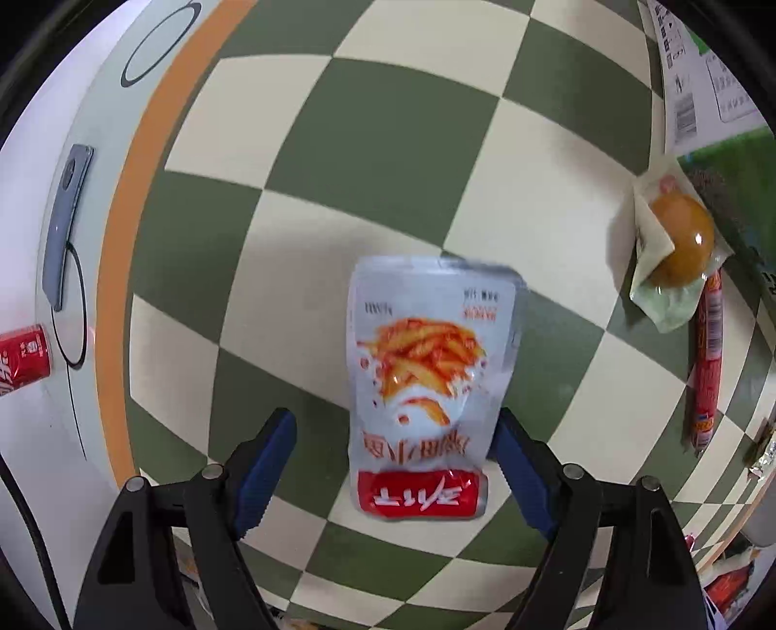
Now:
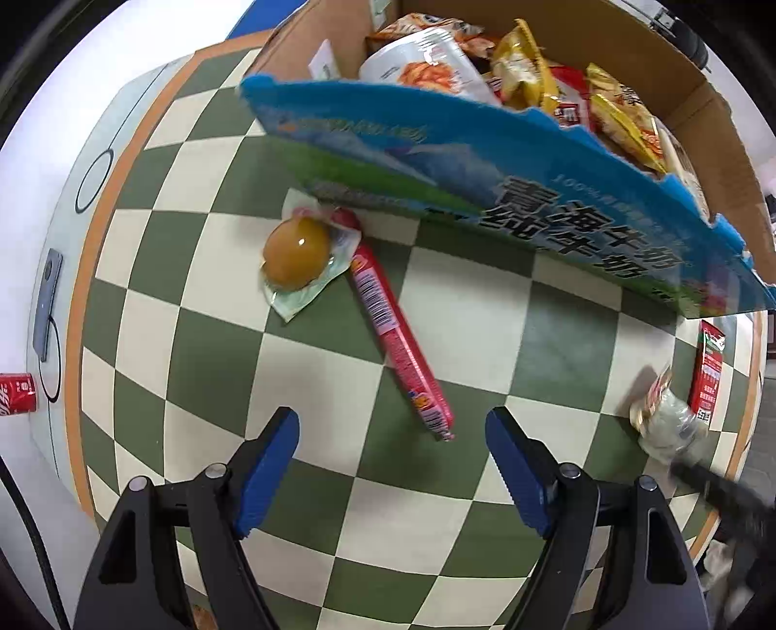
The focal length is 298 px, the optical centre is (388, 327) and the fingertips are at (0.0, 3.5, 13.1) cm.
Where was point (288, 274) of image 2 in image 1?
[680, 272]
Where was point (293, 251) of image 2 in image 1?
[692, 245]
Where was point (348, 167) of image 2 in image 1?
[755, 187]
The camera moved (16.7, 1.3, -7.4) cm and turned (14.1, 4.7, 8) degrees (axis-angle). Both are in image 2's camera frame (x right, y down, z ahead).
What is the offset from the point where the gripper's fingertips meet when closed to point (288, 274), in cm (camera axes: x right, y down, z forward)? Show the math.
Match in image 1: (680, 272)
Lens distortion: too large to triangulate
Depth by eye ≈ 16.3 cm
Right of the camera ≈ -5.7 cm
Down from the camera ≈ -3.0 cm
Offset = (right, down, depth) - fingertips = (-5.7, -3.0, 16.3) - (0.0, 3.5, 13.1) = (-5.7, -6.5, 3.2) cm
If I closed now, would that point be between the fingertips? no
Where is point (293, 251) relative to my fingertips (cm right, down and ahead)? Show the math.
Match in image 1: (692, 245)
Lens distortion: too large to triangulate
Depth by eye ≈ 16.0 cm
Right of the camera ≈ -5.4 cm
Down from the camera ≈ -4.3 cm
Offset = (right, down, depth) - fingertips = (-5.4, -4.3, 16.0) - (0.0, 3.5, 13.1) = (-5.4, -7.8, 2.9) cm
If I closed now, would that point be between the fingertips? no
